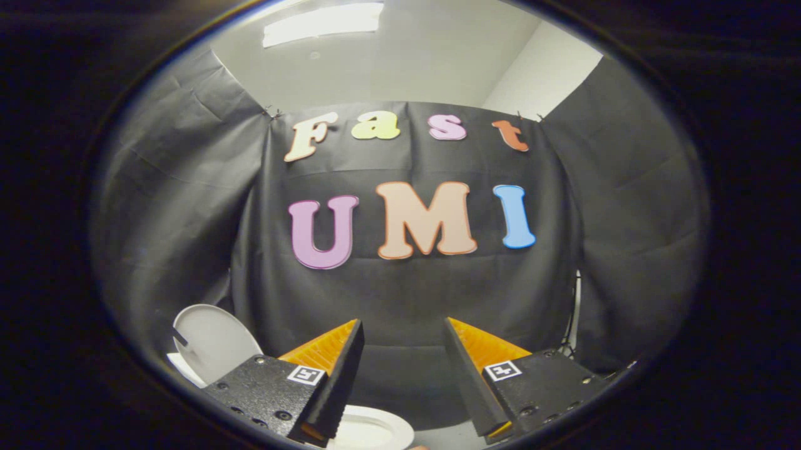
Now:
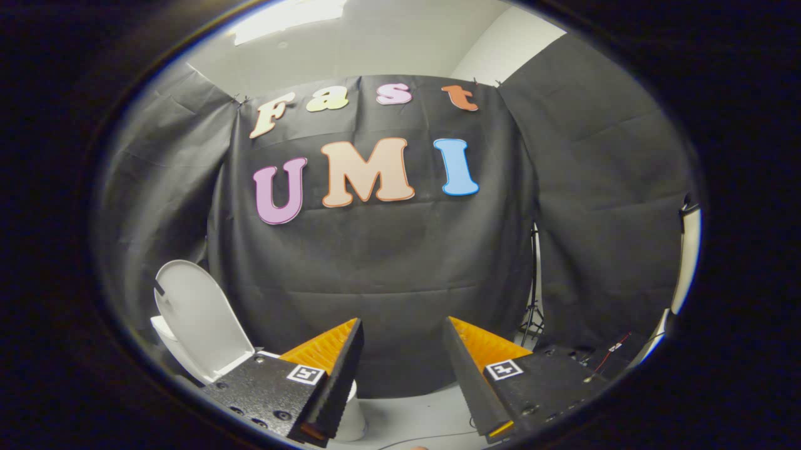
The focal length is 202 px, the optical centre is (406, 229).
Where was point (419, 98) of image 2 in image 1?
[473, 134]
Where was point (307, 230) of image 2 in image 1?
[356, 280]
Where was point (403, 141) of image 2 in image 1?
[465, 187]
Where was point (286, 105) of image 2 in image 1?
[328, 127]
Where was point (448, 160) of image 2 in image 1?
[509, 209]
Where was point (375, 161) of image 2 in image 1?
[437, 209]
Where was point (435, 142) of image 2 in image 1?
[495, 189]
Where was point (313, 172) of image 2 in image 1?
[366, 215]
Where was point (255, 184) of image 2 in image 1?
[291, 218]
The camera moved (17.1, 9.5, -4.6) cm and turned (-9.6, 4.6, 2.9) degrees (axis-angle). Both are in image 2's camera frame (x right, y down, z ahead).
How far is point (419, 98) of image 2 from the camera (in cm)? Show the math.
In image 1: (473, 134)
Lens distortion: too large to triangulate
Depth ~ 83.4 cm
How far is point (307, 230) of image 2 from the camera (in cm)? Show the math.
In image 1: (356, 280)
Lens distortion: too large to triangulate
Depth ~ 72.3 cm
